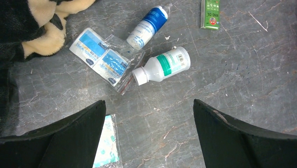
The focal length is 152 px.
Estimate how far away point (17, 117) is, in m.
0.244
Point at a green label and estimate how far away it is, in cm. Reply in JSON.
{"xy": [163, 65], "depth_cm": 25.3}
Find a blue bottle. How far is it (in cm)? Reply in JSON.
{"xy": [147, 27], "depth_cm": 24.4}
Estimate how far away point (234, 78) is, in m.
0.342
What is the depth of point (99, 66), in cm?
26.4
